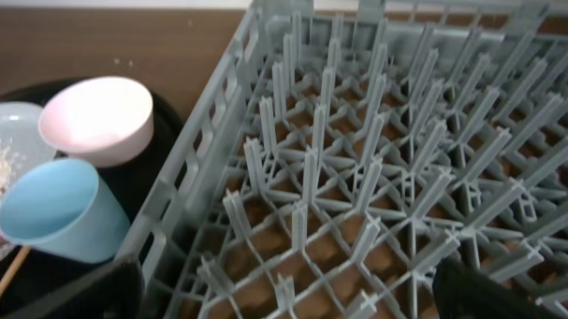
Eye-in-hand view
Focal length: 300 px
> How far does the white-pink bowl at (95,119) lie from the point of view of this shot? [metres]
0.395 m
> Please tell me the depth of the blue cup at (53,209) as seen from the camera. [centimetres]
28.1 cm
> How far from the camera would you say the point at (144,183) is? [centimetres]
35.0 cm
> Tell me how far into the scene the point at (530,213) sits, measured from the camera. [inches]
11.8 in
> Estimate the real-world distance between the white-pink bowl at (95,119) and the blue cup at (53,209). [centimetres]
15.4 cm
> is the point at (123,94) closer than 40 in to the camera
yes
